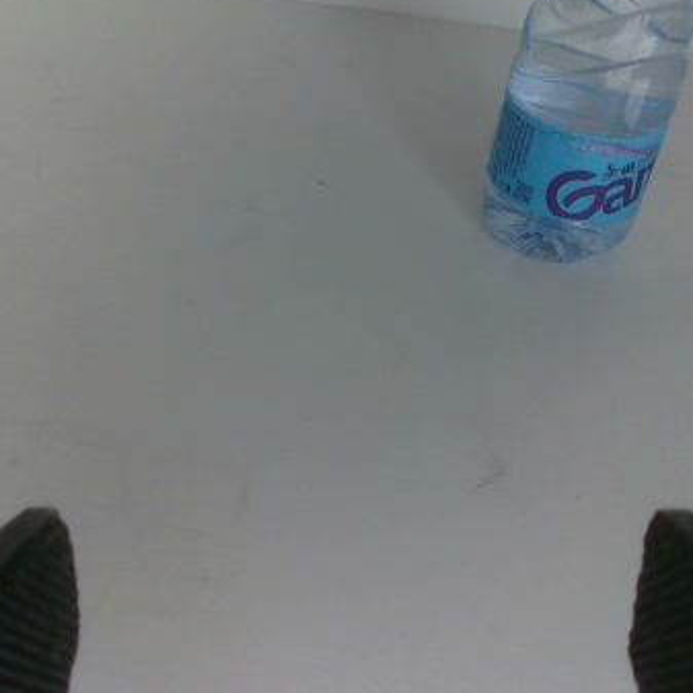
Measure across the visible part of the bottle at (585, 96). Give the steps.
Real size ≈ 6.3 cm
Edges: (510, 75), (670, 120)
Apparent size = √((670 − 510)² + (120 − 75)²) = 166 px
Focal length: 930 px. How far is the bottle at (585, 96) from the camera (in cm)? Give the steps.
Depth = focal length × real size ÷ apparent size = 930 × 6.3 ÷ 166 = 35.3 cm
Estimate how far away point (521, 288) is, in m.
0.385
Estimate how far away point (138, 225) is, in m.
0.390
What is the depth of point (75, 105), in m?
0.459
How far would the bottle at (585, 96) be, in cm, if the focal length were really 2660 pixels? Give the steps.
Depth = focal length × real size ÷ apparent size = 2660 × 6.3 ÷ 166 = 101.0 cm
